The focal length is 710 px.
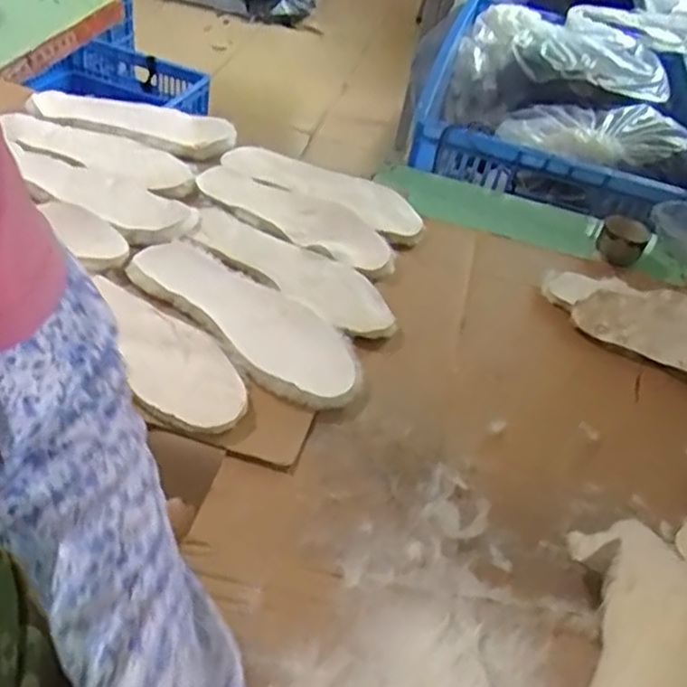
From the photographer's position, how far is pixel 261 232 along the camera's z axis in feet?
2.76

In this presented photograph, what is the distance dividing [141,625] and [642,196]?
3.012 feet

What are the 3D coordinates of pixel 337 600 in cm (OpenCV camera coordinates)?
(-0.4, 18.3, 50.2)

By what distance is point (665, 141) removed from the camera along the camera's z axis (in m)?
1.12

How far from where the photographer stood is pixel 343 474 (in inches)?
24.52

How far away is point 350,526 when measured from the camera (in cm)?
58.1

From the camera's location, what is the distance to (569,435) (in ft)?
2.26

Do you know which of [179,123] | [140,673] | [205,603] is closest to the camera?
[140,673]

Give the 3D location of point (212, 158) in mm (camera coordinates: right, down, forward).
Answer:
(-175, -247, 945)

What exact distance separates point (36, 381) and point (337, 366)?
1.282 ft

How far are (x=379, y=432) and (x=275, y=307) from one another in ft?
0.58

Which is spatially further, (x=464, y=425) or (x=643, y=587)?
(x=464, y=425)

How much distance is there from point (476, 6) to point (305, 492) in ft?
3.84

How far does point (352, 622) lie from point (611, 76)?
110.4cm

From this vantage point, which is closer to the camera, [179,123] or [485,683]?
[485,683]

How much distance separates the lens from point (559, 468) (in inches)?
26.28

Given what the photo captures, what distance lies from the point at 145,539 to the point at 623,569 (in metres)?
0.34

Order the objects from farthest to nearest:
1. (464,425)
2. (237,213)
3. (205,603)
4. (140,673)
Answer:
(237,213) → (464,425) → (205,603) → (140,673)

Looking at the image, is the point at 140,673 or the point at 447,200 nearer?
the point at 140,673

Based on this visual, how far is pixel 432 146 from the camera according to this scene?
3.411ft

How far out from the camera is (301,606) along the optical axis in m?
0.49

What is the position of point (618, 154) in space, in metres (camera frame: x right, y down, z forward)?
(0.418, -0.287, 1.071)

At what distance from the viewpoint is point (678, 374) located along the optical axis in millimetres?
781
